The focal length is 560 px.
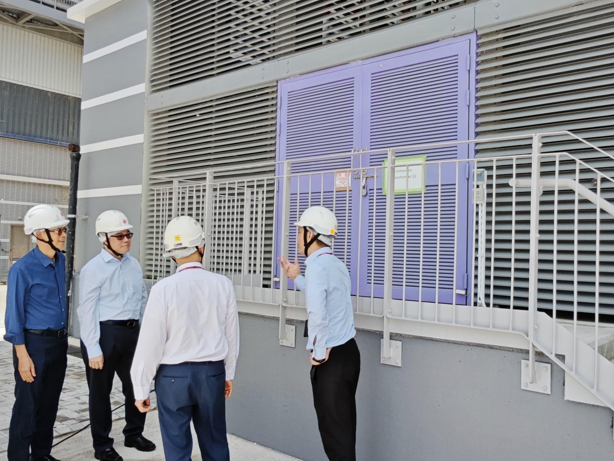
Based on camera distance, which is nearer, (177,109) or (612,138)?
(612,138)

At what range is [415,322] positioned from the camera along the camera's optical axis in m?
4.06

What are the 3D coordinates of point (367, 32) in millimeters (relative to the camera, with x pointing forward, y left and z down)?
(6061, -668, -2143)

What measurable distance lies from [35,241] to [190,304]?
84.1 inches

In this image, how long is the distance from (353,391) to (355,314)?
0.72 metres

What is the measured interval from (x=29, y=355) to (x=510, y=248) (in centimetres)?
392

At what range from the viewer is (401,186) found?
5325mm

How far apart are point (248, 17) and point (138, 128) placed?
2715 mm

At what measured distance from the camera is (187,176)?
7977 mm

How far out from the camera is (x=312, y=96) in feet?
21.6

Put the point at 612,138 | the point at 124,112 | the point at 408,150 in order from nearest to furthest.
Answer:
the point at 612,138
the point at 408,150
the point at 124,112

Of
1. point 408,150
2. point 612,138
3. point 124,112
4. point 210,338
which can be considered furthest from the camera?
point 124,112

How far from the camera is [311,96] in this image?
660 centimetres

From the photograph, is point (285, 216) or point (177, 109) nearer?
point (285, 216)

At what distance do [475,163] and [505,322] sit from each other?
1.66 meters

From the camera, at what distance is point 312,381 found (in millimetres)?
3862

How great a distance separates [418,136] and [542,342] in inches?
106

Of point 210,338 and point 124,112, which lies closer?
point 210,338

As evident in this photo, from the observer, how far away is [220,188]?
26.2ft

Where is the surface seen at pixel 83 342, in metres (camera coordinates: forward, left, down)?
(4.89, 1.88, 0.95)

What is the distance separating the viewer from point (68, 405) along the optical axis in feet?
22.2

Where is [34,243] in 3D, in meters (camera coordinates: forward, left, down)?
(4.57, 2.12, 0.10)

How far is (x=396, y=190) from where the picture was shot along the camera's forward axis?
17.5 feet
